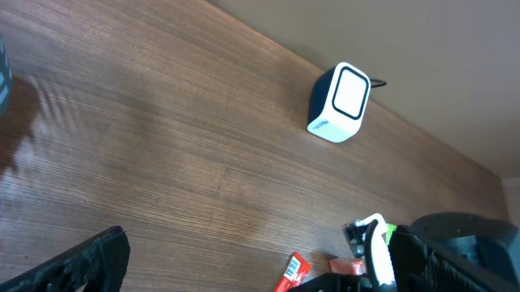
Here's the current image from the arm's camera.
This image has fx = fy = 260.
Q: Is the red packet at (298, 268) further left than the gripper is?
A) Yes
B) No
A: B)
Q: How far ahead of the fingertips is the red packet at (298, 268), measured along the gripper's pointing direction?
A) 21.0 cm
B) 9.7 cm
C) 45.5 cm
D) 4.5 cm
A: A)
